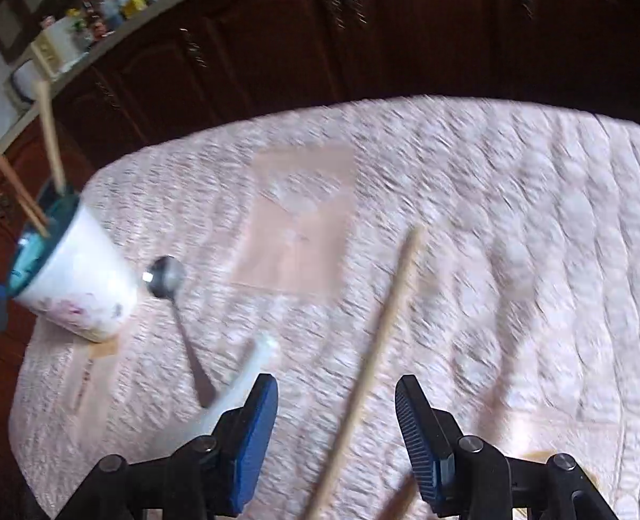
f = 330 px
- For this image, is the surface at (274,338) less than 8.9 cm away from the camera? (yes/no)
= no
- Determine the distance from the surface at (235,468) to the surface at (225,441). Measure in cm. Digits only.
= 1.0
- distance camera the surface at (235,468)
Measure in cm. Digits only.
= 6.4
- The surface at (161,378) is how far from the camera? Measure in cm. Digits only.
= 22.1
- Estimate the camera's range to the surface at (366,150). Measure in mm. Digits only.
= 249
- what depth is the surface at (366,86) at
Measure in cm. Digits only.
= 77.2
